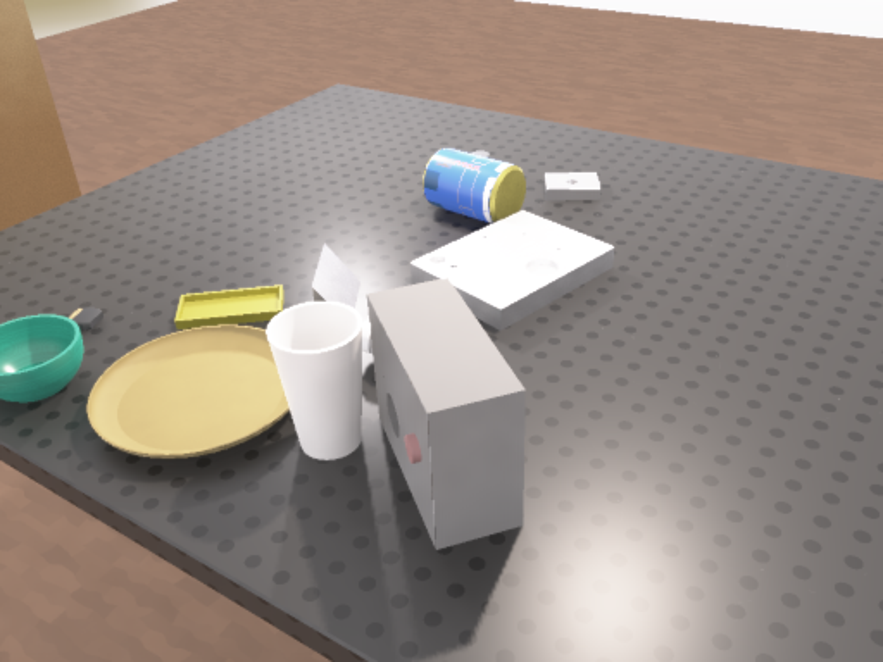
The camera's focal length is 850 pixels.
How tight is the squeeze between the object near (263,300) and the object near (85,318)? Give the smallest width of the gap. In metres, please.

Roughly 0.080 m

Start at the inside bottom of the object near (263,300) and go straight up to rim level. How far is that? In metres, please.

Roughly 0.008 m

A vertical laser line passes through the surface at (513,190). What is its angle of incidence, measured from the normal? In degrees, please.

Roughly 90 degrees

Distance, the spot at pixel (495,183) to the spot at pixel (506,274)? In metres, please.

Roughly 0.155 m

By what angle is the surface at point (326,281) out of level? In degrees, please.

Roughly 55 degrees

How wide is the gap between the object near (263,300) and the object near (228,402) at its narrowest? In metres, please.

Roughly 0.031 m

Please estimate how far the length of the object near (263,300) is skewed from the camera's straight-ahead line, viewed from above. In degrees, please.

Roughly 84 degrees

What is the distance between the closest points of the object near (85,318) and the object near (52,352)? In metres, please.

Roughly 0.044 m

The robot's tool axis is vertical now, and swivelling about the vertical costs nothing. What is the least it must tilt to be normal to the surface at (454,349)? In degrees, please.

Roughly 0 degrees

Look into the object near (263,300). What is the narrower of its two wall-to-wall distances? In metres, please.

Roughly 0.047 m

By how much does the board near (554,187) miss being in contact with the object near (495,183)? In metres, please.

Roughly 0.048 m

